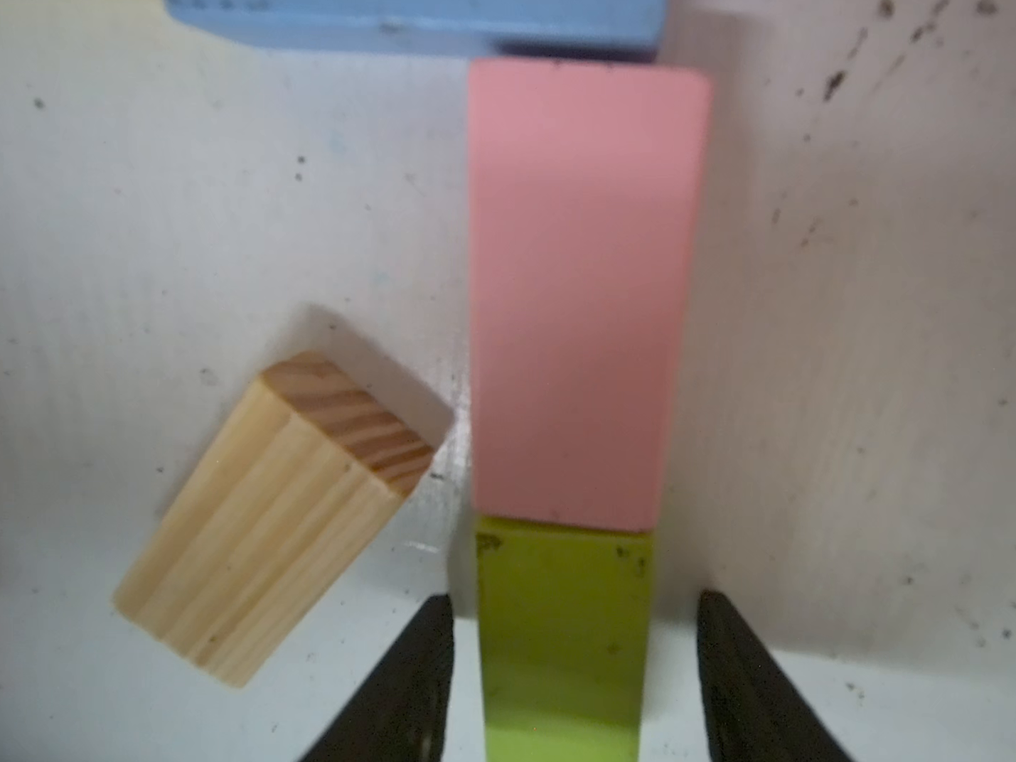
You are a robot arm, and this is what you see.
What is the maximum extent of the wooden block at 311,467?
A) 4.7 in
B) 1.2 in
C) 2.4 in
C
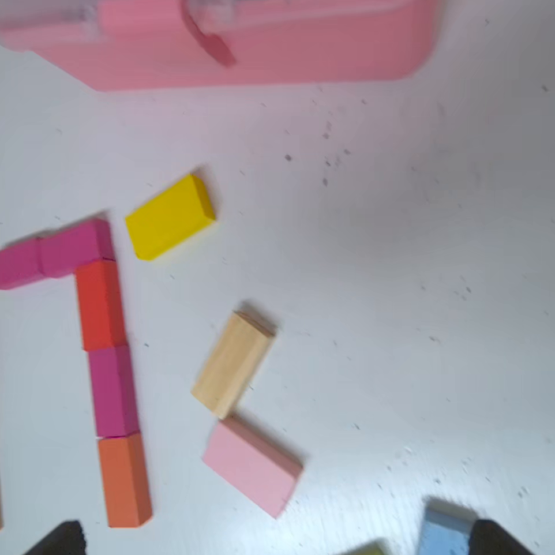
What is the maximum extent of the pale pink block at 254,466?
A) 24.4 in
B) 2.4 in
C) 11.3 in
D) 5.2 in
B
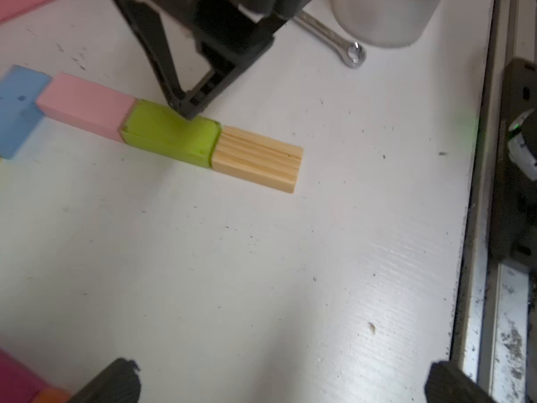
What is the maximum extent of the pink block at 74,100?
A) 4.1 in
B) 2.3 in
B
